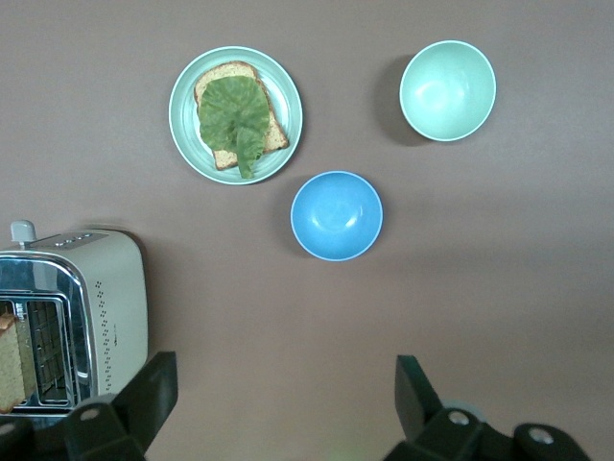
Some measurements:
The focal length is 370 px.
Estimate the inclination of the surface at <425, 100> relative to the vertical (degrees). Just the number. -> 83
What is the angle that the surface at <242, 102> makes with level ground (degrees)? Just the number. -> 9
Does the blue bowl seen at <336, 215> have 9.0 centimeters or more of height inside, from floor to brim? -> no
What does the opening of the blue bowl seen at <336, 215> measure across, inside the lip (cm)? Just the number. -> 12.5
